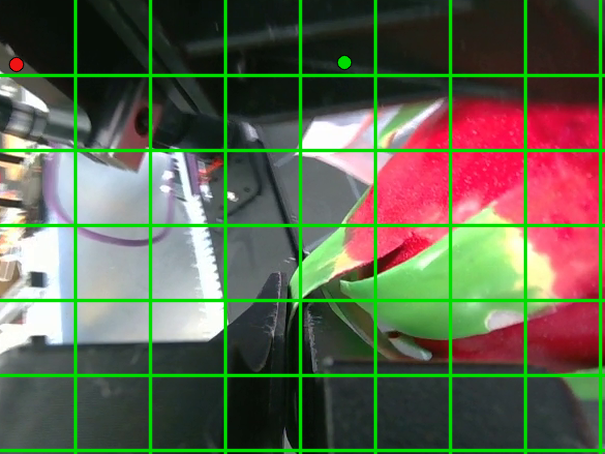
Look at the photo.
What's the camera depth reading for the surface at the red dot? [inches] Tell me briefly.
Depth: 2.4in.
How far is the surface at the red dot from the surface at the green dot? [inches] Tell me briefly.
Best guess: 2.3in.
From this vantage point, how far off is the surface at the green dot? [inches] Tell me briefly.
Roughly 3.3in.
